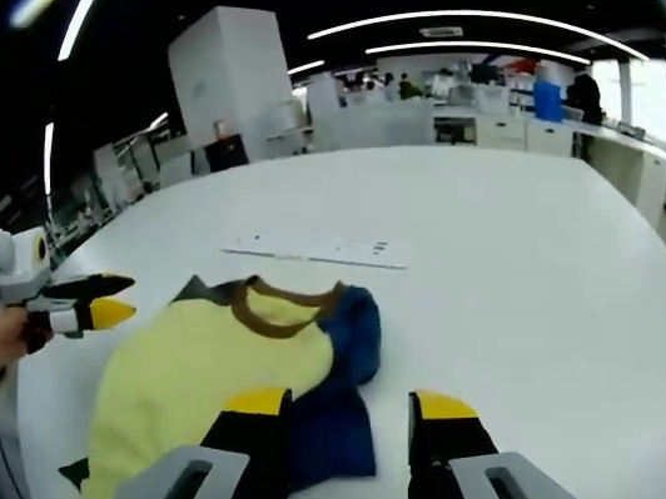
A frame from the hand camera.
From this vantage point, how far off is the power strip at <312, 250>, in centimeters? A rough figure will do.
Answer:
34 cm
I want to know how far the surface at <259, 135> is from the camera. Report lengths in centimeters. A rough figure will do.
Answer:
260 cm
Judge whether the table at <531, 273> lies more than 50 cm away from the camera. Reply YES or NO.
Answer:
NO
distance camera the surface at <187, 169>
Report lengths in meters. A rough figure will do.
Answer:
1.42 m
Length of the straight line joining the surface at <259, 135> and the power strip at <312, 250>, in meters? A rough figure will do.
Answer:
2.69 m
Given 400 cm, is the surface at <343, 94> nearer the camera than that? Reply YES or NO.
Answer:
YES
